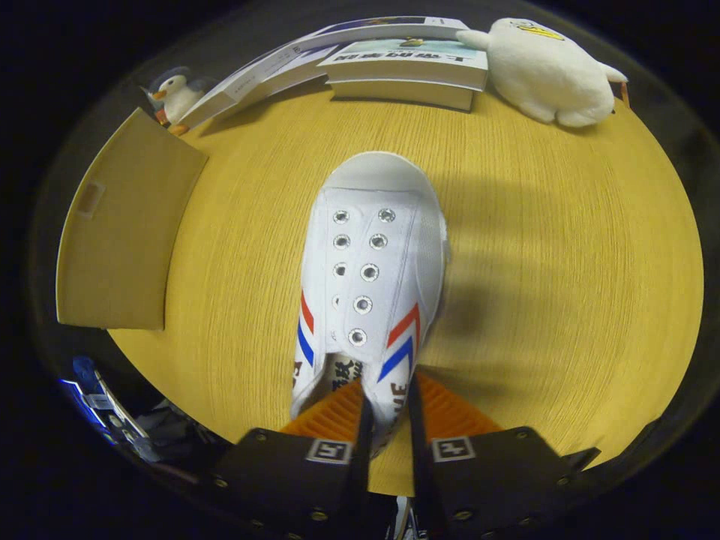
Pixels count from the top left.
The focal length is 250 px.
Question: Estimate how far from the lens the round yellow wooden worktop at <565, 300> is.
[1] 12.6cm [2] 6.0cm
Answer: [1]

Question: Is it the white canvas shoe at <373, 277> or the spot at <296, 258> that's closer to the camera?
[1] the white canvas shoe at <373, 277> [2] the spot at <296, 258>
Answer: [1]

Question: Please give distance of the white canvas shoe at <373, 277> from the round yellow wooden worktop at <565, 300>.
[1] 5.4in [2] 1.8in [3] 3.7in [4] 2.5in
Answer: [1]

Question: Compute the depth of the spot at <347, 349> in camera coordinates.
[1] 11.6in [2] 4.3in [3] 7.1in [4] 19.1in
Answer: [2]

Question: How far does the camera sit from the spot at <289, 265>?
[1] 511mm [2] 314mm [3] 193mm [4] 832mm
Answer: [3]

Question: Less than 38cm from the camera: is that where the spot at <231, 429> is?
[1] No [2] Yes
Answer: [2]

